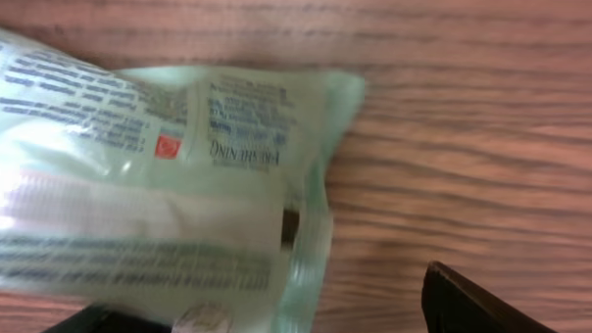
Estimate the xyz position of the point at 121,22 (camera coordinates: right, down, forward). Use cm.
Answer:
(-5.4, -4.4, 9.6)

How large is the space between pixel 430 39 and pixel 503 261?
92 mm

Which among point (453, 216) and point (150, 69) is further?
point (453, 216)

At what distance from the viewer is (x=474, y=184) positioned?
0.118 metres

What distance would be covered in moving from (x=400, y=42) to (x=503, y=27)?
36 millimetres

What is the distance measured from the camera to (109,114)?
0.087 m

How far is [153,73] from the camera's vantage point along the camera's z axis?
9.8 cm

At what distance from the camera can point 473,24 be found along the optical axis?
0.105 m

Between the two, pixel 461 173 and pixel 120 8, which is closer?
pixel 120 8

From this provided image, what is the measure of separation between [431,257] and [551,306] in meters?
0.061

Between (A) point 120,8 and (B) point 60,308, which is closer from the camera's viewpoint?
(A) point 120,8

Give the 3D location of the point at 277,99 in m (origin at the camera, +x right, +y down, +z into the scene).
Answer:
(-0.006, -0.021, 0.100)

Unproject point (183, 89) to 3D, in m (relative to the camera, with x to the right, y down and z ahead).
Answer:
(-0.034, -0.023, 0.096)

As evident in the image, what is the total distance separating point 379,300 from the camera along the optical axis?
0.126 metres

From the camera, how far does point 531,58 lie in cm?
10.9

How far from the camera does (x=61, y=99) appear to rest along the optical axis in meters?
0.084

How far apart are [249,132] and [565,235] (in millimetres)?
132

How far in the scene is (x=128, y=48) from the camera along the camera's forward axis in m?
0.098

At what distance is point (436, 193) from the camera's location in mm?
117

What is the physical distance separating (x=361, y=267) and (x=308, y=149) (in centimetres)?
5.2

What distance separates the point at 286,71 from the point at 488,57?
0.070m
